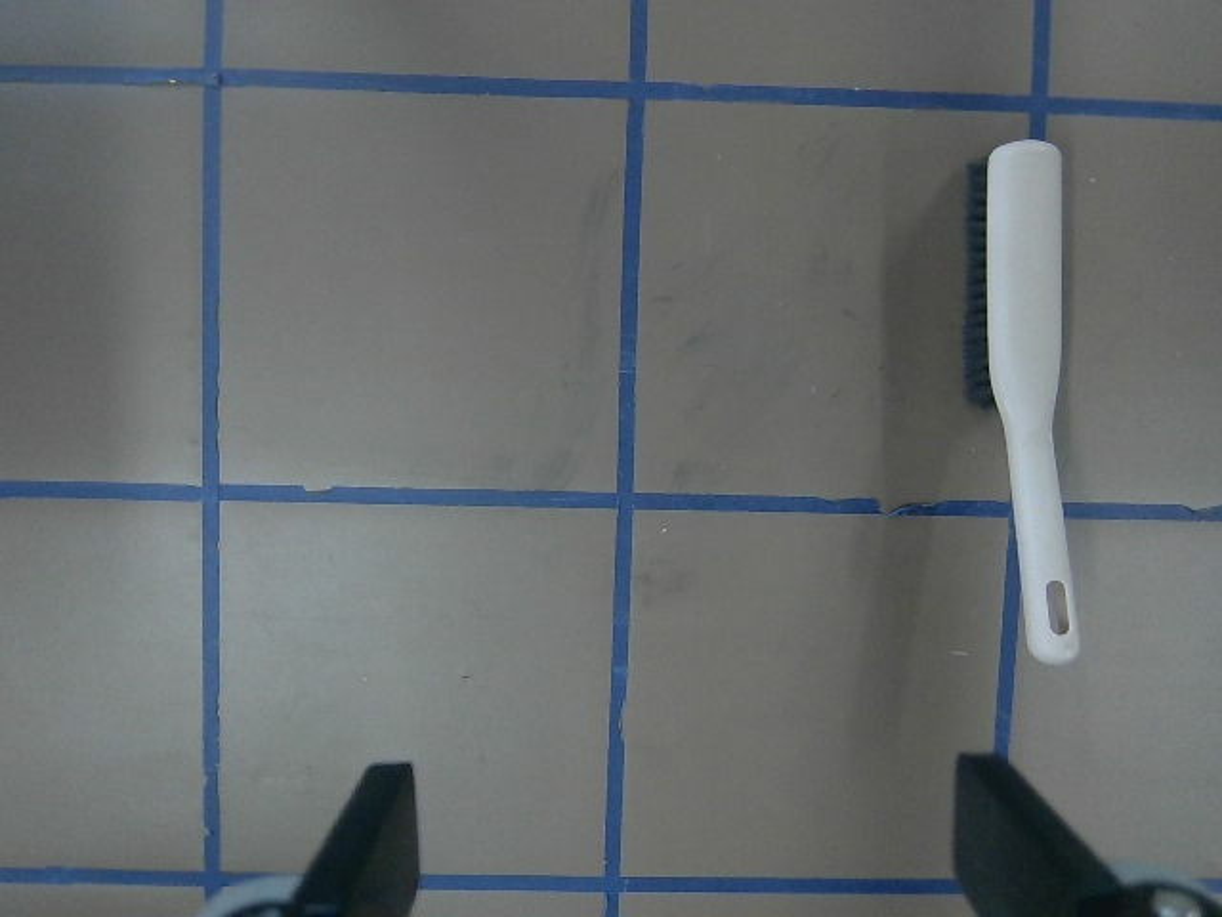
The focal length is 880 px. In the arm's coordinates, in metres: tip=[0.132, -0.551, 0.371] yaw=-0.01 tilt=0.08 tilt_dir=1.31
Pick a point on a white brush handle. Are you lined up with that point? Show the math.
White brush handle: pixel (1024, 170)
Going straight down, the gripper lands at: (625, 546)
Gap right in the picture ≈ 0.221 m
Gap up in the picture ≈ 0.208 m
Picture right, in the arm's axes = (cos(yaw), sin(yaw)) = (cos(-0.01), sin(-0.01)) = (1.000, -0.010)
Picture up, in the arm's axes = (-sin(yaw), cos(yaw)) = (0.010, 1.000)
Move = gap right × picture right + gap up × picture up = 0.221 × (1.000, -0.010) + 0.208 × (0.010, 1.000) = (0.223, 0.206) m
Goal = tip + move = (0.132, -0.551) + (0.223, 0.206) = (0.355, -0.345) m
Length of the move = √(0.223² + 0.206²) = 0.304 m
Lined up (within 0.02 m)? 0.304 ≥ 0.02, so no
